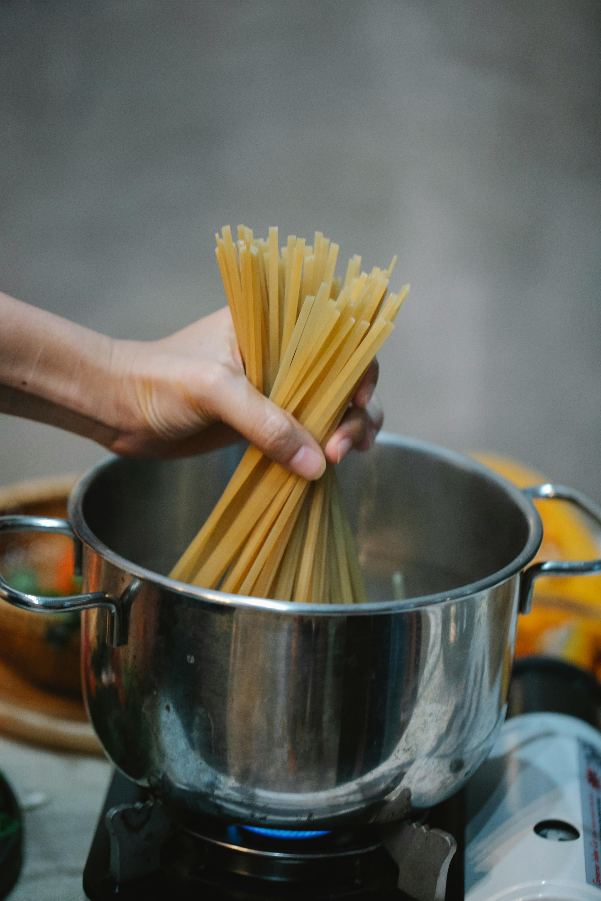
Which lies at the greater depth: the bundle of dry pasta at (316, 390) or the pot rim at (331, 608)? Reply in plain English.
The bundle of dry pasta lies farther out.
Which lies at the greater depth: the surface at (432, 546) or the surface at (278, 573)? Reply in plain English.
The surface at (432, 546) lies farther out.
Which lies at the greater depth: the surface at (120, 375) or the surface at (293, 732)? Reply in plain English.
The surface at (120, 375) lies farther out.
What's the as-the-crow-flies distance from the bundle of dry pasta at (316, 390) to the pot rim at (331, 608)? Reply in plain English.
About 14.5 centimeters apart.
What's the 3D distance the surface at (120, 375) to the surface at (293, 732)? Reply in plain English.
22.9 centimeters or so.
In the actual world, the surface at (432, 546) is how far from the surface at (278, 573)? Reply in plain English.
Looks like 15.6 centimeters.
